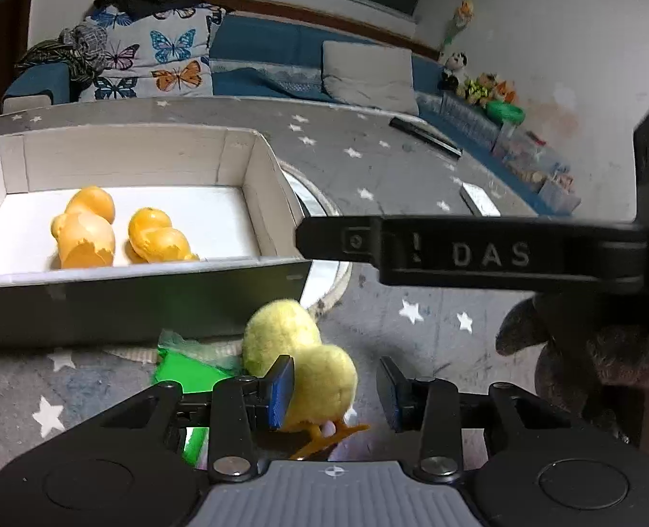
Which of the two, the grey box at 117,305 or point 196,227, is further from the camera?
point 196,227
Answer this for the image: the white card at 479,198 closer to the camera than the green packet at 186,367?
no
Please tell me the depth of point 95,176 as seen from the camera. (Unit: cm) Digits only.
29
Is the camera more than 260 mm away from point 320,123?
yes
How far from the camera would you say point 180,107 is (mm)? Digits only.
485
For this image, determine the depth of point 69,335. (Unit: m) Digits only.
0.18
